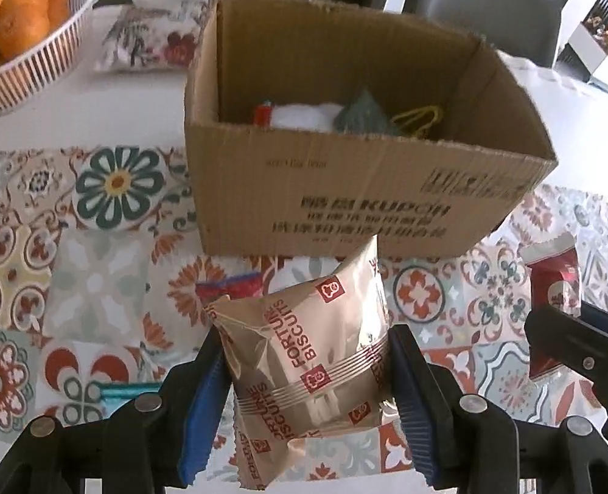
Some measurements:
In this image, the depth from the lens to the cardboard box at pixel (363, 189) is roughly 8.7 in.
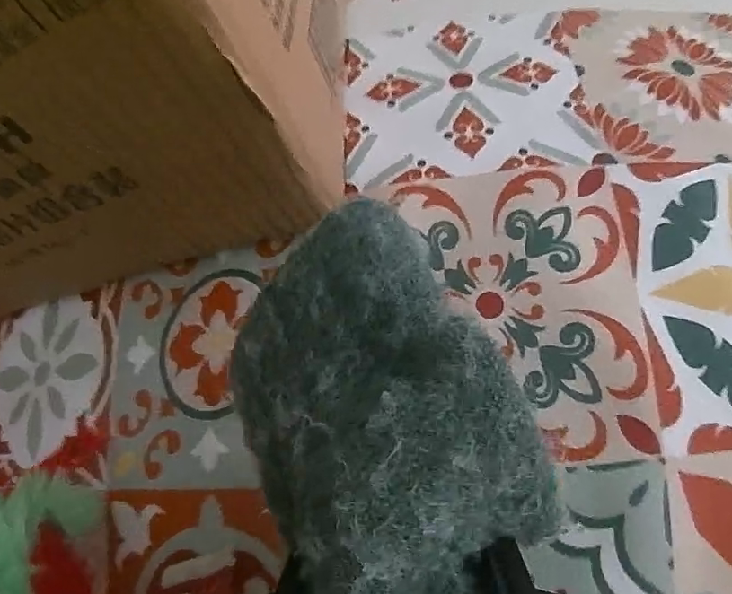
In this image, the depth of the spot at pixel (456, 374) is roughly 3.6 in.
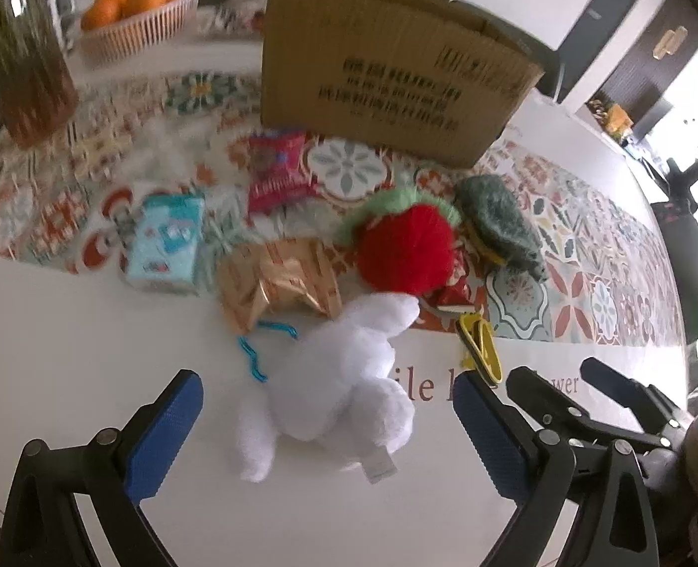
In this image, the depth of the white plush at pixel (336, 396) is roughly 6.1 in.
